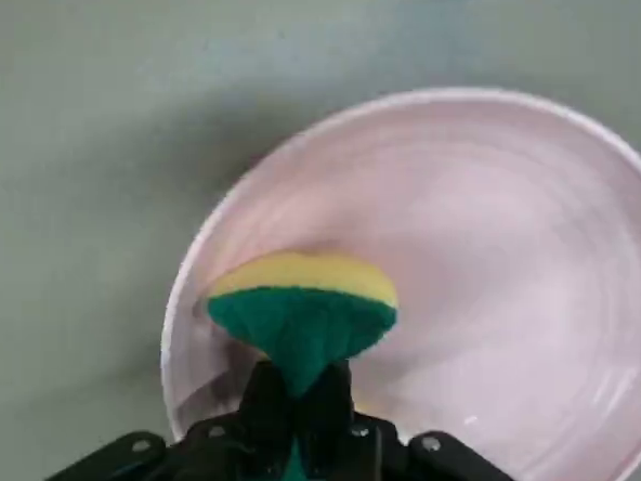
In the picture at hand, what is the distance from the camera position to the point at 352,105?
0.495 feet

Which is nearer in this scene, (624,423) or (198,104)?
(198,104)

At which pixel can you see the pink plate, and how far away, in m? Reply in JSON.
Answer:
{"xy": [543, 312], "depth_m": 0.169}

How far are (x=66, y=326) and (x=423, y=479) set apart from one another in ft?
0.487

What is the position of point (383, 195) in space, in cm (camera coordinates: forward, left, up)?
(15.4, -2.3, 1.6)

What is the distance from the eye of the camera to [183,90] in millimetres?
147

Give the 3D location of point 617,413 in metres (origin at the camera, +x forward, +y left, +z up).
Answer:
(0.171, -0.125, -0.073)

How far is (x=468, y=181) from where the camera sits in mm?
153

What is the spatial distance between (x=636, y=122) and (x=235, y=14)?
15.2 cm

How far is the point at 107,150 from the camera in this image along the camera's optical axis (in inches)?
5.96

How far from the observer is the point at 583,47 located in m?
0.148

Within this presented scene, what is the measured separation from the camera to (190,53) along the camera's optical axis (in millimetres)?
144

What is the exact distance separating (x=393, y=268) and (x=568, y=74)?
0.095m

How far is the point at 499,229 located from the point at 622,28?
0.267 feet

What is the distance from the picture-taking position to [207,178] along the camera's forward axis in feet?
0.510

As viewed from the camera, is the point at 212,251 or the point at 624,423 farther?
the point at 624,423

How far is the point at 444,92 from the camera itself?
0.420 ft
